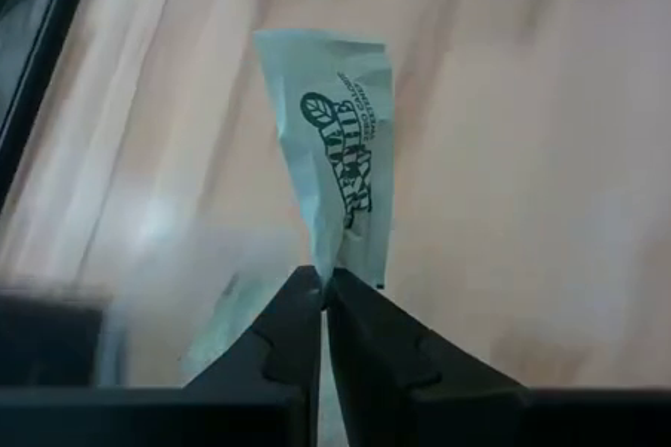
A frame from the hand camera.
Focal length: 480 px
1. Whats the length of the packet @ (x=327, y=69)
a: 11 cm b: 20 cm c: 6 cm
c
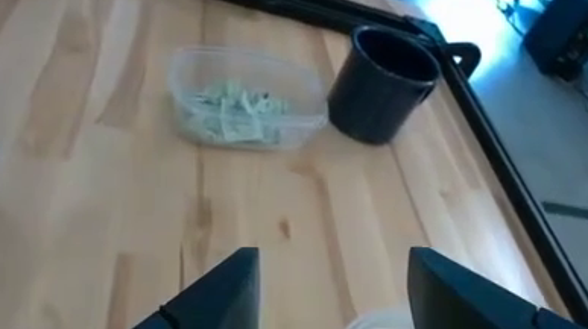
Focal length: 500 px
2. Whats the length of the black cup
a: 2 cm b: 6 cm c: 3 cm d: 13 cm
d
